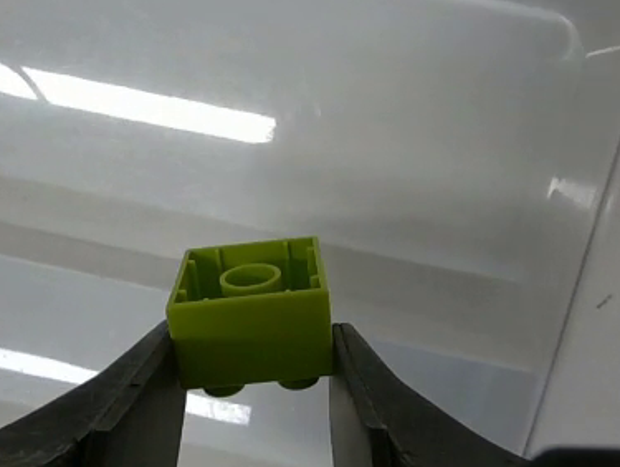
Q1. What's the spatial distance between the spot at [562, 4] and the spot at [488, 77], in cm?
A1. Approx. 2.8 cm

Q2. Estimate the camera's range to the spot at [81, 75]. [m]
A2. Approx. 0.204 m

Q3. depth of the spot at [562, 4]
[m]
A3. Approx. 0.189 m

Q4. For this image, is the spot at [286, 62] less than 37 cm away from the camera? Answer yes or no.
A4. Yes

